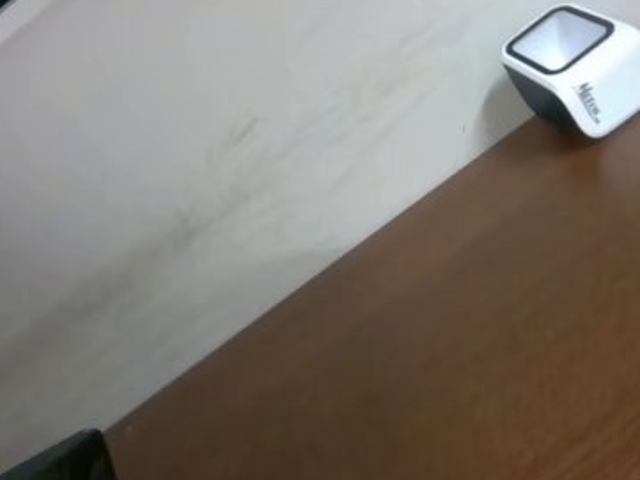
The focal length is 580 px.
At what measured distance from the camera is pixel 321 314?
0.58m

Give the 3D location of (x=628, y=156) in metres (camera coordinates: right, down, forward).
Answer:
(0.246, -0.067, 0.431)

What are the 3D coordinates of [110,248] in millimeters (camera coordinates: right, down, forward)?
(-217, 10, 642)

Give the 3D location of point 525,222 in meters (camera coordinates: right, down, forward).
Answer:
(0.171, -0.015, 0.460)

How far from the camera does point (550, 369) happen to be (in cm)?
32.2

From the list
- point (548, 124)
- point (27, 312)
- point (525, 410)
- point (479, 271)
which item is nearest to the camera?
point (525, 410)

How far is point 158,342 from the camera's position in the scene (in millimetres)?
685

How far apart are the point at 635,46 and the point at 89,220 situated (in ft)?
1.79

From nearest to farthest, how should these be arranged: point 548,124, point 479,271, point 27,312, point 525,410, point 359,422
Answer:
point 525,410 → point 359,422 → point 479,271 → point 548,124 → point 27,312

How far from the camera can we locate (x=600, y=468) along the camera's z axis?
0.25 meters

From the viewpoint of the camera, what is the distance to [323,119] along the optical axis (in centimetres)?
60.0

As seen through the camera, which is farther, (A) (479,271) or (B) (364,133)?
(B) (364,133)

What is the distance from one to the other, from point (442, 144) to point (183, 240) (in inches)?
11.65

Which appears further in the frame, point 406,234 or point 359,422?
point 406,234

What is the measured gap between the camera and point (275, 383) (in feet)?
1.74

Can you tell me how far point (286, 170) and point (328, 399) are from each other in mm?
260

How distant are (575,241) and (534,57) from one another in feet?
0.66

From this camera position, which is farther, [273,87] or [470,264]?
[273,87]

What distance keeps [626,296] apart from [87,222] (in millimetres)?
523

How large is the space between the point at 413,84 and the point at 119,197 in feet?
1.06

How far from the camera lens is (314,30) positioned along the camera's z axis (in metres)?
0.57

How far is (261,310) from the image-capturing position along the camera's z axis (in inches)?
26.59

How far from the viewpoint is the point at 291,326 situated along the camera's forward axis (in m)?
0.60
